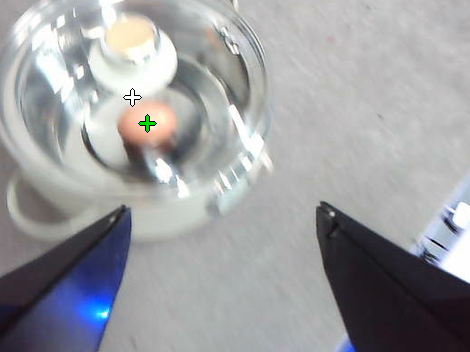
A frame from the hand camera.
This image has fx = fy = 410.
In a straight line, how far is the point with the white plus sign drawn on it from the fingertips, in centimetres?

About 21.4 cm.

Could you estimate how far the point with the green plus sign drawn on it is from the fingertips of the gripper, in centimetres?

About 19.2 cm.

